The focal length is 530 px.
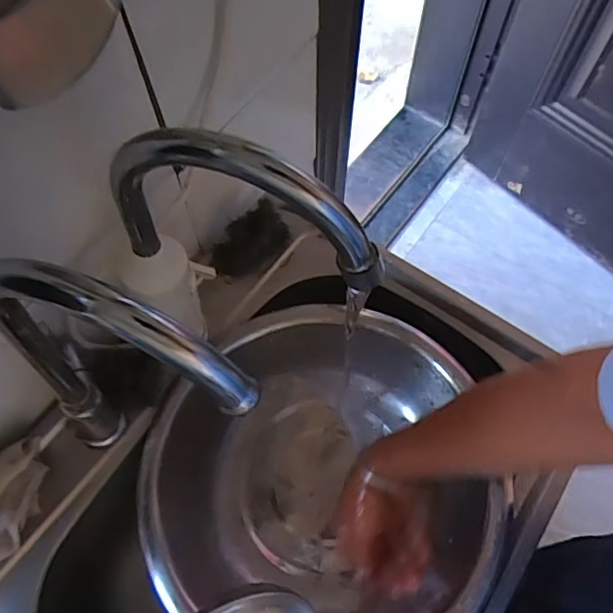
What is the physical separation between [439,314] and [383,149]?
115.1 centimetres

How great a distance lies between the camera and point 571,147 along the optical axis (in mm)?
1283

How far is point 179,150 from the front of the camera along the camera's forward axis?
0.248m

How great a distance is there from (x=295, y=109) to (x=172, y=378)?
1.168 ft

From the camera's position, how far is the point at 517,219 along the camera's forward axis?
4.984 feet

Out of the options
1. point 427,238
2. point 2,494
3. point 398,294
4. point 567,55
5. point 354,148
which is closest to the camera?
point 2,494

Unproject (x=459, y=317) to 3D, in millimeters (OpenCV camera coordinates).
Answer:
(162, 11, 560)

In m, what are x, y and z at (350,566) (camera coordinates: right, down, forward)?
(0.046, 0.271, 0.550)

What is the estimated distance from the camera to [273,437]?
0.601 m

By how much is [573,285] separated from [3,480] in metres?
1.377

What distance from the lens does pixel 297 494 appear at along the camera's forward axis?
1.917 feet

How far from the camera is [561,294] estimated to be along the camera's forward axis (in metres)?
1.390

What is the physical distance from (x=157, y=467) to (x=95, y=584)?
15.0 cm

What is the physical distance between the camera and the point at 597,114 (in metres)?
1.181

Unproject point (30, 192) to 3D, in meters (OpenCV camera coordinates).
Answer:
(-0.204, -0.084, 0.390)

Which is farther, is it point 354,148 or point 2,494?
point 354,148

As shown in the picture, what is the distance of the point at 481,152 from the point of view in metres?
1.516

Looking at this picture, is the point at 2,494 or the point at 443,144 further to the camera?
the point at 443,144

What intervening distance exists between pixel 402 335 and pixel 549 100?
3.389ft

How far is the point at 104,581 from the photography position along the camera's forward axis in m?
0.532

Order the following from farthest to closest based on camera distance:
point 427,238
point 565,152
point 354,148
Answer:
point 354,148
point 427,238
point 565,152

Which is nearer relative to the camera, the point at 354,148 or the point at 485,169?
the point at 485,169

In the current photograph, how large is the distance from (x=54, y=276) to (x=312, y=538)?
444 mm
